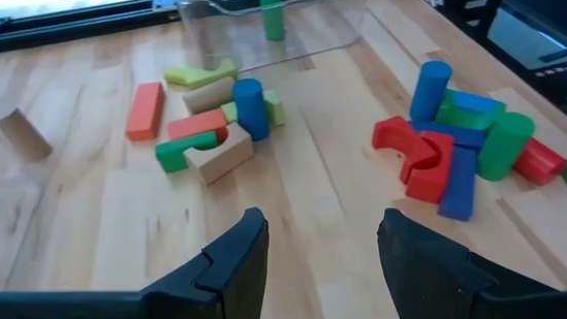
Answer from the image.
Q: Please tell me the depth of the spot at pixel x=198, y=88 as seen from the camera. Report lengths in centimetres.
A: about 39.1 cm
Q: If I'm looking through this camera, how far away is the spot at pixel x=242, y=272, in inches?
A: about 2.7 in
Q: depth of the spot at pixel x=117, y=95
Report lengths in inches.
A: about 17.5 in
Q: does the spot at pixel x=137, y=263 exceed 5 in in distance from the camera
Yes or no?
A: yes
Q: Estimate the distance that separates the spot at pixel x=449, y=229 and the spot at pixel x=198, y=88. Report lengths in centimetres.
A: about 30.0 cm
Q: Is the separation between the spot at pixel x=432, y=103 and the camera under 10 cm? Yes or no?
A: no
